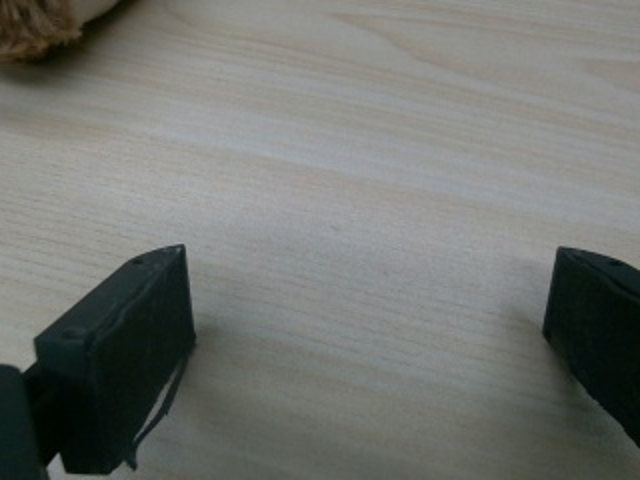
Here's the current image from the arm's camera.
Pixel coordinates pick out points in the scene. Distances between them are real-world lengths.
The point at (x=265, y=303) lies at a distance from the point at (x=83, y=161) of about seven centimetres.
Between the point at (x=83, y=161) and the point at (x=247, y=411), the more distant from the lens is the point at (x=83, y=161).
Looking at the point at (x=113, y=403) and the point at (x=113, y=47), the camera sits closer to the point at (x=113, y=403).
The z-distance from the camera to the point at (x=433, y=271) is eleven centimetres.
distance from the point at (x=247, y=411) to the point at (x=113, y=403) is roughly four centimetres
